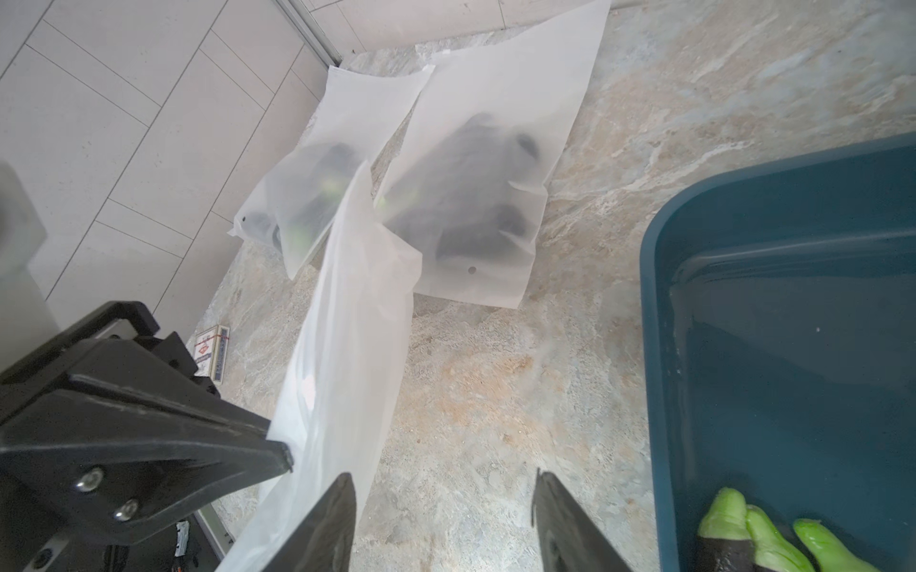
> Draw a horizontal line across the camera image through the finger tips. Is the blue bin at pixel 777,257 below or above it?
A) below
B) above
B
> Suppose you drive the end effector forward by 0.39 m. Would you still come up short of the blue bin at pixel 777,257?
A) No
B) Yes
A
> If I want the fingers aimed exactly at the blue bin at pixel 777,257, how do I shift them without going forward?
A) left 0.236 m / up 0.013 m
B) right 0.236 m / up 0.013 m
B
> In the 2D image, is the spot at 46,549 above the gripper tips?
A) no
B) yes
A
